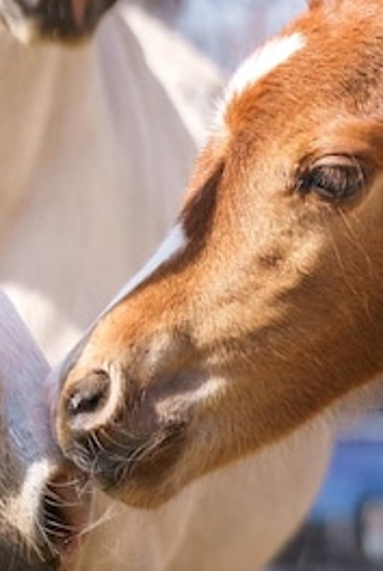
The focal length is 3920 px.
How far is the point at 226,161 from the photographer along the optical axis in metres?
5.60

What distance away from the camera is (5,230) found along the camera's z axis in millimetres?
7740

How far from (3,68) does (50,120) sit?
0.27 m

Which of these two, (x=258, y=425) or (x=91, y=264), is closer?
(x=258, y=425)

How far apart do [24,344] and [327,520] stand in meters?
11.6

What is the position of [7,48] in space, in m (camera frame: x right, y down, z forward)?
(-0.36, -0.46, 7.67)

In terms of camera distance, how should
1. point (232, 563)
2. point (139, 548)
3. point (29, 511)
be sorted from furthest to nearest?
point (232, 563) > point (139, 548) > point (29, 511)

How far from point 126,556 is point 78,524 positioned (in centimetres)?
228

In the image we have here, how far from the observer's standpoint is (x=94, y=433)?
520cm

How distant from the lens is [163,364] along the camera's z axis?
5.34m

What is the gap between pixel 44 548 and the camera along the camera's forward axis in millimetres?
4969

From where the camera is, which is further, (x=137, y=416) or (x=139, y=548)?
(x=139, y=548)

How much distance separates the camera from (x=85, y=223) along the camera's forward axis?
7810 mm

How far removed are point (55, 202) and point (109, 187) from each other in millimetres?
258

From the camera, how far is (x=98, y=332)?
213 inches

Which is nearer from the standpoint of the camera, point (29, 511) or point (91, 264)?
point (29, 511)

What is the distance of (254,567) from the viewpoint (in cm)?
989

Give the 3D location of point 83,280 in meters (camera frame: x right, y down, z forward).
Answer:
(-0.21, -0.01, 7.64)

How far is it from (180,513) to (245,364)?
101 inches

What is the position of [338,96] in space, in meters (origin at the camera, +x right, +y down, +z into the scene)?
(0.21, -0.27, 5.55)

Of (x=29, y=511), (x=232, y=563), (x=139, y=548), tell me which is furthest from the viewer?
(x=232, y=563)

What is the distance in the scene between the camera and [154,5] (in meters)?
23.6

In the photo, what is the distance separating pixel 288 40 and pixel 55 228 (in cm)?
206
